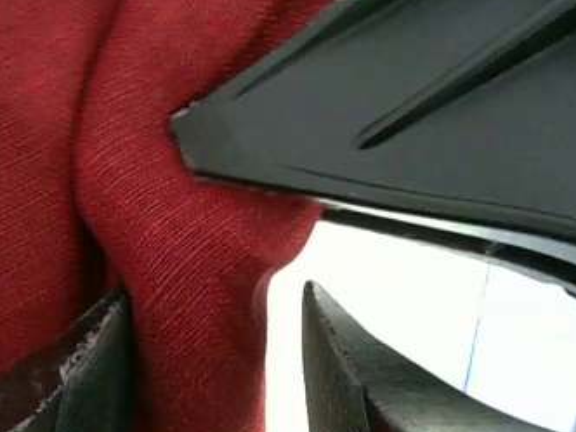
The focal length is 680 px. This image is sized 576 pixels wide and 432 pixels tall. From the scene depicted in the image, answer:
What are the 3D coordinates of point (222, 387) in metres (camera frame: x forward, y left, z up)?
(0.132, 0.013, -0.033)

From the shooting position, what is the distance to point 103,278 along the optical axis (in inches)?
5.47

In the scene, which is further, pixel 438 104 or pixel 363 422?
pixel 438 104

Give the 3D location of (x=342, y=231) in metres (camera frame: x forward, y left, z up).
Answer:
(0.242, -0.019, -0.005)

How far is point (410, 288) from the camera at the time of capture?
0.299 m

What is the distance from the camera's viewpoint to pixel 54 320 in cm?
13.0

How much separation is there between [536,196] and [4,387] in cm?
8.4

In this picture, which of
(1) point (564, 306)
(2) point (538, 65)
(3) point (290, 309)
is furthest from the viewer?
(1) point (564, 306)

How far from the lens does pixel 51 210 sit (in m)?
0.126

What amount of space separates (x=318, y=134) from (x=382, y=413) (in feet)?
0.184

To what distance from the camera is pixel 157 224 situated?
125 millimetres

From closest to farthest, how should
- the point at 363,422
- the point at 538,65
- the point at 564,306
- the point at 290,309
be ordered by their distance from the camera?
the point at 363,422 → the point at 538,65 → the point at 290,309 → the point at 564,306

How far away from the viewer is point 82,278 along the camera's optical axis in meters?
0.134

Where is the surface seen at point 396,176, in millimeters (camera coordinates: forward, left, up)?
(118, -18, 7)

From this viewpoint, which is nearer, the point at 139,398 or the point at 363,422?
the point at 363,422

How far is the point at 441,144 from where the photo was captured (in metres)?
0.117

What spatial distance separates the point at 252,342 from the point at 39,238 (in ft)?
0.151

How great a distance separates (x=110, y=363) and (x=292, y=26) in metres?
0.073

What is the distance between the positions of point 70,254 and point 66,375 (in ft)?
0.142

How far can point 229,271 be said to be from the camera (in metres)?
0.128

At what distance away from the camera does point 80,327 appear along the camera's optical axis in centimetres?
11.5
